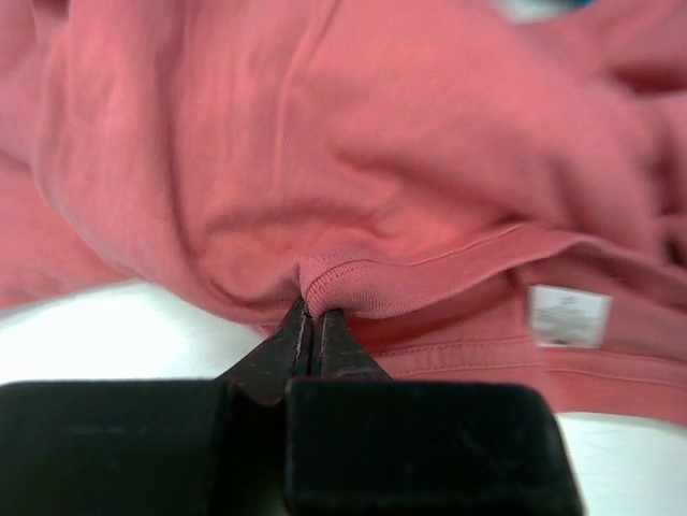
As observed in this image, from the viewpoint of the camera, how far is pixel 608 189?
134mm

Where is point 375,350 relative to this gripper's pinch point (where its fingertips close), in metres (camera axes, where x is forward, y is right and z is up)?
(0.019, 0.021, -0.019)

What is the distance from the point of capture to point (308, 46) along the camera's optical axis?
0.146m

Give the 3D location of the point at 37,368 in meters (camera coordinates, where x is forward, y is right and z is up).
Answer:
(0.221, -0.158, -0.056)

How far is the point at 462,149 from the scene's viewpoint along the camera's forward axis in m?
0.141

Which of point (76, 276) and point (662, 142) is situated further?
point (76, 276)

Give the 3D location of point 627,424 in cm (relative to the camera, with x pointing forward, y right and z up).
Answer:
(17.3, 12.1, -6.7)

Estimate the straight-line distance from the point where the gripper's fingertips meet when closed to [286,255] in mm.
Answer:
23

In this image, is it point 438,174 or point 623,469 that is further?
point 623,469

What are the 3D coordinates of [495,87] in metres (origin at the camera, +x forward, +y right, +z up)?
(0.135, 0.052, 0.056)

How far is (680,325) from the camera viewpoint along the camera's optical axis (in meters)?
0.153

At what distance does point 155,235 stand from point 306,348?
77 mm

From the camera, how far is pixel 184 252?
0.149 meters

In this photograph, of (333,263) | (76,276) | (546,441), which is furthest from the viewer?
(76,276)

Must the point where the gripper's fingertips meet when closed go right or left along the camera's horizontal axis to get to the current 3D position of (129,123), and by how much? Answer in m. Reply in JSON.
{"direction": "left", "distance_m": 0.064}

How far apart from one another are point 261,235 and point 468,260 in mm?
75

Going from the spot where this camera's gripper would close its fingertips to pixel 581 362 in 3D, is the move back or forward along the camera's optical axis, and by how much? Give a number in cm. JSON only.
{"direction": "forward", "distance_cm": 2.0}

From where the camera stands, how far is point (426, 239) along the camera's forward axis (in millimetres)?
156

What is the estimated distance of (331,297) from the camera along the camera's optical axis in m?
0.128

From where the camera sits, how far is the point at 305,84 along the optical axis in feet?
0.484

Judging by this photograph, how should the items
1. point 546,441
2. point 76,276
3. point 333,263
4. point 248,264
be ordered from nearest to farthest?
point 546,441 < point 333,263 < point 248,264 < point 76,276

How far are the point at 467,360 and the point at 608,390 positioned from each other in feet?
0.193

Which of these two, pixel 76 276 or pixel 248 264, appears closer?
pixel 248 264

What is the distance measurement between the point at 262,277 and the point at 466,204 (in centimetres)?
7.8

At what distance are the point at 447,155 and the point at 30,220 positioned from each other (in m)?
0.187

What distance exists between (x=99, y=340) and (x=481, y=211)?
0.194 m

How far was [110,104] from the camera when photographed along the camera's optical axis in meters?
0.141
